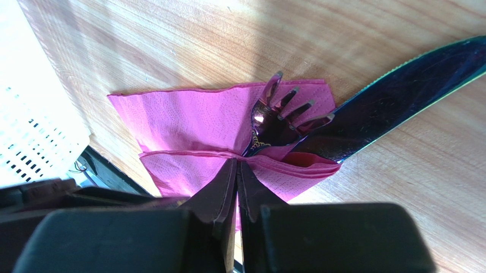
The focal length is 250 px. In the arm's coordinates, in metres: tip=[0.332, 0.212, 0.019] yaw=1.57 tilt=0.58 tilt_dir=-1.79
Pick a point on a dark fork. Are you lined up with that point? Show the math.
Dark fork: at (274, 131)
Going straight down, the gripper lands at: (246, 154)
Error right in the image ≈ 0.020 m
Error up in the image ≈ 0.035 m
Image right, in the arm's axes = (cos(yaw), sin(yaw)) = (cos(1.57), sin(1.57)) = (0.001, 1.000)
Image up, in the arm's axes = (-sin(yaw), cos(yaw)) = (-1.000, 0.001)
Move = error right × image right + error up × image up = 0.020 × (0.001, 1.000) + 0.035 × (-1.000, 0.001) = (-0.035, 0.020) m
Target = tip + move = (0.332, 0.212) + (-0.035, 0.020) = (0.297, 0.232) m
Distance to move = √((-0.035)² + 0.020²) = 0.040 m
Lined up (within 0.02 m)? 0.040 ≥ 0.02, so no
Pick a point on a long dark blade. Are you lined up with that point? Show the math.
Long dark blade: at (436, 73)
Going straight down, the gripper lands at: (246, 154)
Error right in the image ≈ 0.068 m
Error up in the image ≈ 0.080 m
Image right, in the arm's axes = (cos(yaw), sin(yaw)) = (cos(1.57), sin(1.57)) = (0.001, 1.000)
Image up, in the arm's axes = (-sin(yaw), cos(yaw)) = (-1.000, 0.001)
Move = error right × image right + error up × image up = 0.068 × (0.001, 1.000) + 0.080 × (-1.000, 0.001) = (-0.080, 0.068) m
Target = tip + move = (0.332, 0.212) + (-0.080, 0.068) = (0.252, 0.280) m
Distance to move = √((-0.080)² + 0.068²) = 0.105 m
Lined up (within 0.02 m)? 0.105 ≥ 0.02, so no
